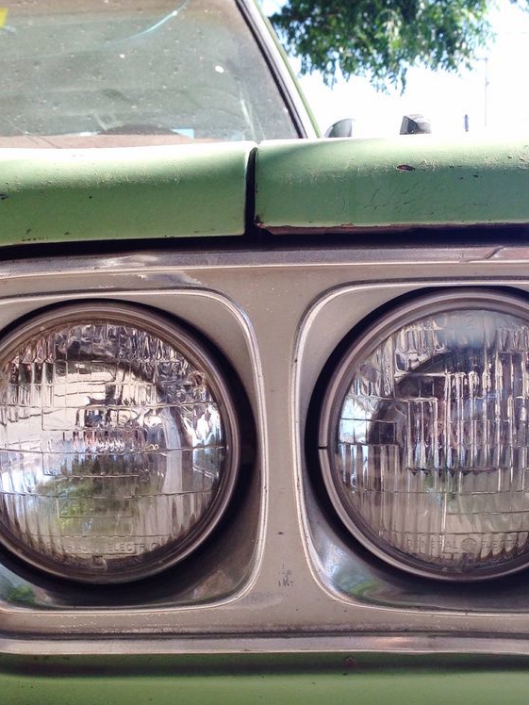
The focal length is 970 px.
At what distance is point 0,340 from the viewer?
3.47 ft

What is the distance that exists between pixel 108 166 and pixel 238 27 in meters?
1.82

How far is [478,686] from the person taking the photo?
1016mm

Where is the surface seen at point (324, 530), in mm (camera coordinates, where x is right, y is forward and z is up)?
(68, 1072, -200)

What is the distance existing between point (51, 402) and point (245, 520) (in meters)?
0.25

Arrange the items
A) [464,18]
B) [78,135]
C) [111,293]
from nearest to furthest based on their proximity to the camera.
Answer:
[111,293] < [78,135] < [464,18]

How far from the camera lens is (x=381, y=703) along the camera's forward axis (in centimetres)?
103

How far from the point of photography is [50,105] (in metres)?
2.41

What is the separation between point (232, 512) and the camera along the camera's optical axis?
1101mm

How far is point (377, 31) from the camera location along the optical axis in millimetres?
10137

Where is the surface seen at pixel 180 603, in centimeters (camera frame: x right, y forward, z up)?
(-9, 102, -27)

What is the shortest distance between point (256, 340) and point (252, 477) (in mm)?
183

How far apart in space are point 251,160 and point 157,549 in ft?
1.44

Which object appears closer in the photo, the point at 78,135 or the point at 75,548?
the point at 75,548

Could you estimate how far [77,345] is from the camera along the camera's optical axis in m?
1.06

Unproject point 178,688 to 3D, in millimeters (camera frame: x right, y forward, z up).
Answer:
(-94, 1033, -367)

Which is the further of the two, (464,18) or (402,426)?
(464,18)

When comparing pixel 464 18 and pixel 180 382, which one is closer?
pixel 180 382

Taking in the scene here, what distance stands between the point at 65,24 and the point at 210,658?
2.05 metres

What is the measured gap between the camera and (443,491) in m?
1.05

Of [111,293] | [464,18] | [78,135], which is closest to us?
[111,293]

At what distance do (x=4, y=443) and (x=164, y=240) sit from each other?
0.29m

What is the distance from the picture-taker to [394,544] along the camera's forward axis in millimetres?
1079
